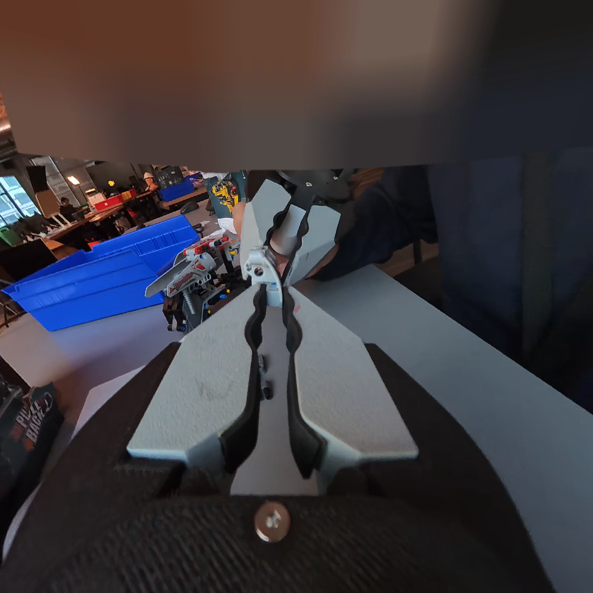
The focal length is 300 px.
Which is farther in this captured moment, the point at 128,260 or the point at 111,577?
the point at 128,260

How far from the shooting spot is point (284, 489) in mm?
172

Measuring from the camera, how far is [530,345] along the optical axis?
224 mm

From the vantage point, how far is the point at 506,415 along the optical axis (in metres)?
0.181

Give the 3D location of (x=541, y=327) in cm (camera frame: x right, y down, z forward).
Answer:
(16.7, 2.2, 21.7)

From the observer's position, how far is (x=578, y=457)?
0.153 m

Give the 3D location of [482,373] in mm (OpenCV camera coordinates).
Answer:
(126, 54, 211)

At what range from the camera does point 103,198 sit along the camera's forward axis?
14.614 feet

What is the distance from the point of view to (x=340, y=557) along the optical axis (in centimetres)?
4.4

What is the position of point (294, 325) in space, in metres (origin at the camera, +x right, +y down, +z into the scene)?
(-0.002, 0.010, 0.103)

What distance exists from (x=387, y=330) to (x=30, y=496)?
1.019 ft

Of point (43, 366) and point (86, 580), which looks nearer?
point (86, 580)

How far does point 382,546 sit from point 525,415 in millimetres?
179

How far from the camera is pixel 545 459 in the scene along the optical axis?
156 millimetres

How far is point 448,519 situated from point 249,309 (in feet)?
0.267

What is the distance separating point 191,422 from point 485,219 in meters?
0.259

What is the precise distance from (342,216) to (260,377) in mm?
156

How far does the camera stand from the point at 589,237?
0.602ft

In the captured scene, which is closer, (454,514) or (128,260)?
(454,514)

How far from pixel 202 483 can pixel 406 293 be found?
11.77 inches

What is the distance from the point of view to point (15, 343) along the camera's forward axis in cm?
53.4
